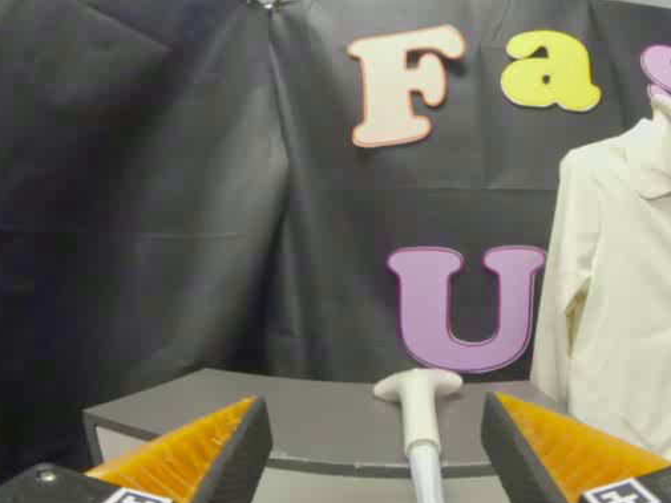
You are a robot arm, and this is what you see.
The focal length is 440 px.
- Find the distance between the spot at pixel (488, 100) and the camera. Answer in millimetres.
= 848
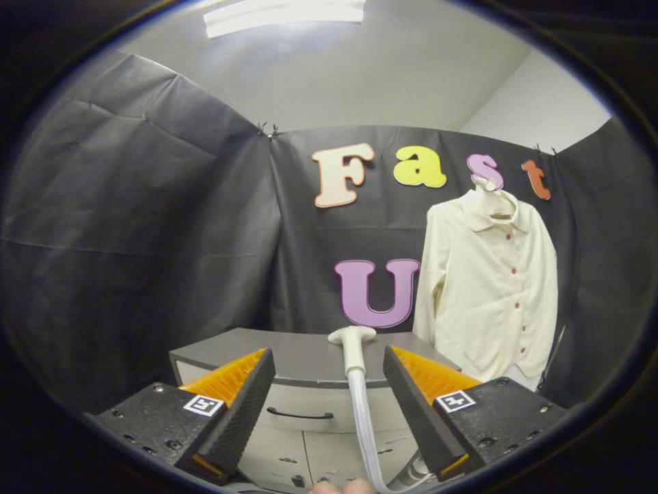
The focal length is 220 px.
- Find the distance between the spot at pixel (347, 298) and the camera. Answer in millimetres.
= 833
